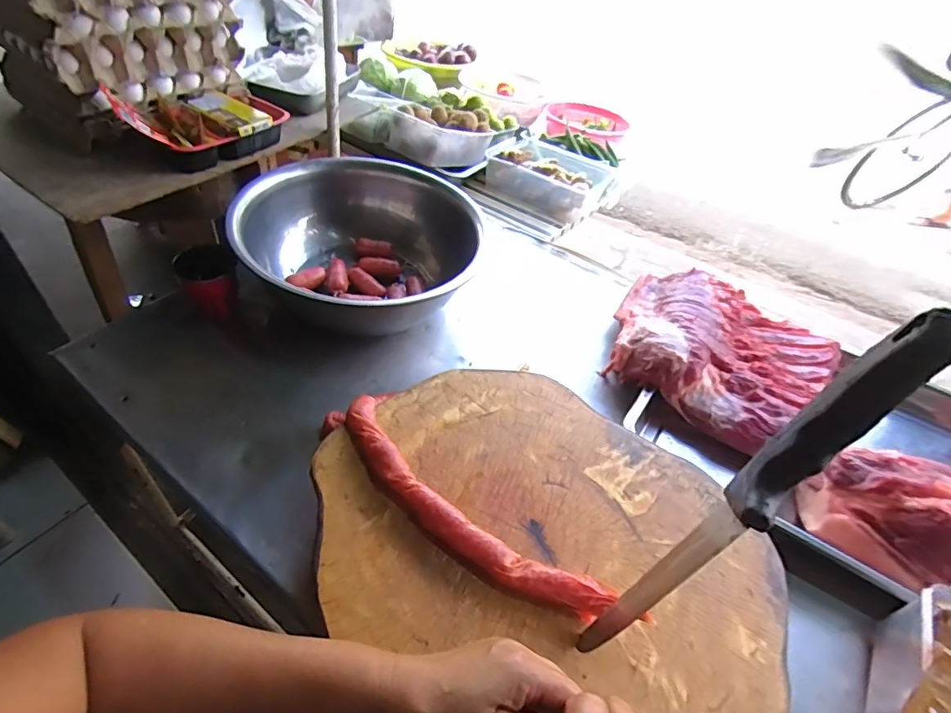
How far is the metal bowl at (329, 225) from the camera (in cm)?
76.1
